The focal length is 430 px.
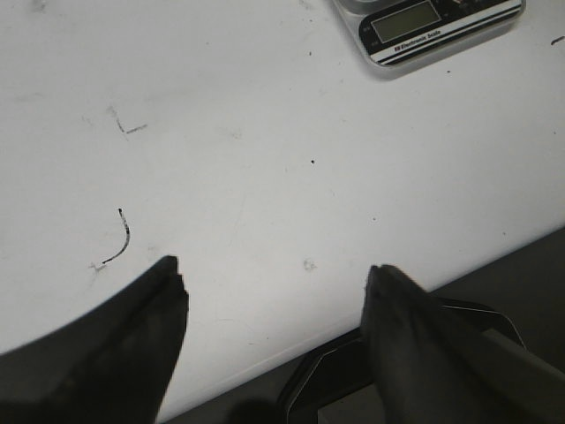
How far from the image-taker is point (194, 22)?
374 mm

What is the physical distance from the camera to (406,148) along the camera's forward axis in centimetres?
34.5

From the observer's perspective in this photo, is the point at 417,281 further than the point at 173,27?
No

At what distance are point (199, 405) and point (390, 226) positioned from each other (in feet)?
0.603

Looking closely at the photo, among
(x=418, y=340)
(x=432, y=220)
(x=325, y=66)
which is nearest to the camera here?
(x=418, y=340)

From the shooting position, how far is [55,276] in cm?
31.5

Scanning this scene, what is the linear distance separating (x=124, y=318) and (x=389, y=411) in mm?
64

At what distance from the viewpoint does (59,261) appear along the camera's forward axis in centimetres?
31.8

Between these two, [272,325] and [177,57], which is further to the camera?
[177,57]

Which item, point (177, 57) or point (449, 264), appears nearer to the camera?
point (449, 264)

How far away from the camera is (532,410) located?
61 millimetres

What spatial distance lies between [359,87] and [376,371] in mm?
286

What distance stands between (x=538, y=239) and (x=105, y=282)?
32.1 cm

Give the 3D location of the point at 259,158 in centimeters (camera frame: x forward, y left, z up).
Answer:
(34.1, 1.8, 2.7)

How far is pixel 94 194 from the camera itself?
1.089ft

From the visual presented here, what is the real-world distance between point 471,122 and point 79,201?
1.028ft

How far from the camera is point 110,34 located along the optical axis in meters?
0.370

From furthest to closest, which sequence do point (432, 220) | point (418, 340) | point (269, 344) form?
1. point (432, 220)
2. point (269, 344)
3. point (418, 340)

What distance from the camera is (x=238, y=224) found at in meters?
0.327

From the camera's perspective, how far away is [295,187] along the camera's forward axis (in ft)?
1.100

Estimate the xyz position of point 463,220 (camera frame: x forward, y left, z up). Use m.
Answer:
(0.329, -0.136, -0.021)

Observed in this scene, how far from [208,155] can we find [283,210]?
74 mm

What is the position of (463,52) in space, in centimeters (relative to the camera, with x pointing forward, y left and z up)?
(36.8, -15.2, 11.8)
